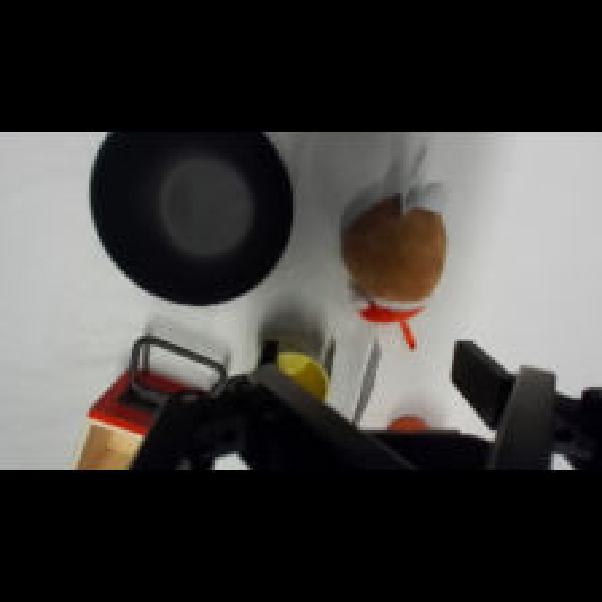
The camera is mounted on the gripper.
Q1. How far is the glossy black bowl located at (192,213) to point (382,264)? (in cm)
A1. 20.2 cm

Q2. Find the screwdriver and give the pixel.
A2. screwdriver not visible

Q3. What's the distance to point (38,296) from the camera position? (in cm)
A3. 35.6 cm

